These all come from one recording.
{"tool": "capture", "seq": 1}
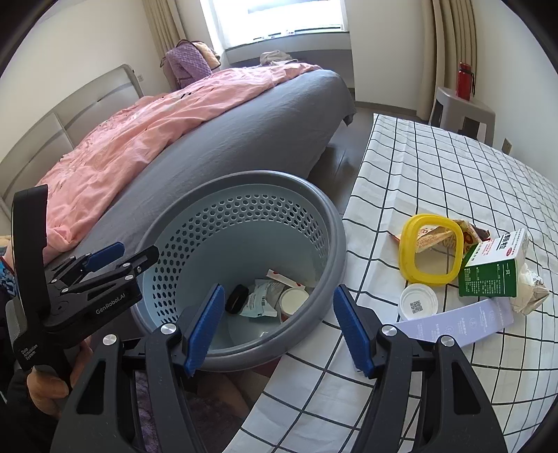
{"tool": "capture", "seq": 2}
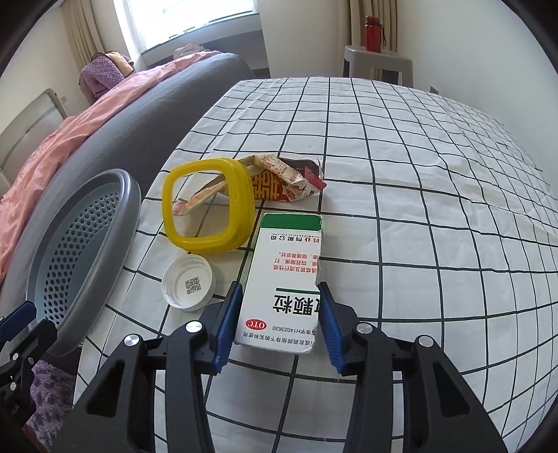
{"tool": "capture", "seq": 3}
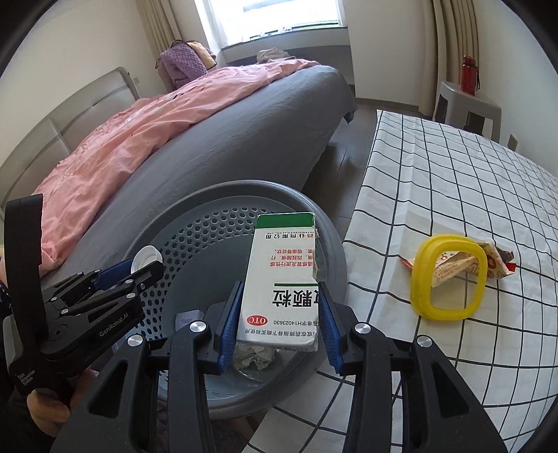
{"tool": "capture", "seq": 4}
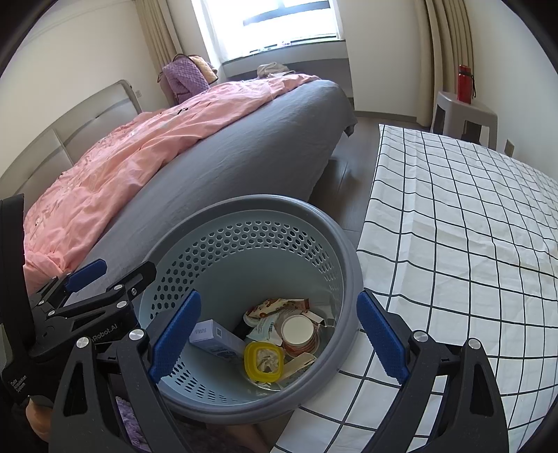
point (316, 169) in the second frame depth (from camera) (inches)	5.9
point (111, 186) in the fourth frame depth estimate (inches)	12.5
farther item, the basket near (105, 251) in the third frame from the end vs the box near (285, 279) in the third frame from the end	basket
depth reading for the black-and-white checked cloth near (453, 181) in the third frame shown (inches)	8.8
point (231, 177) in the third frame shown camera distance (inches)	14.7
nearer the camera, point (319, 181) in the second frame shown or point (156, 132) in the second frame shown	point (319, 181) in the second frame shown
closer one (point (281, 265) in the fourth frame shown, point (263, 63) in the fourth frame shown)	point (281, 265) in the fourth frame shown
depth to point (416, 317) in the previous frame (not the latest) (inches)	5.5
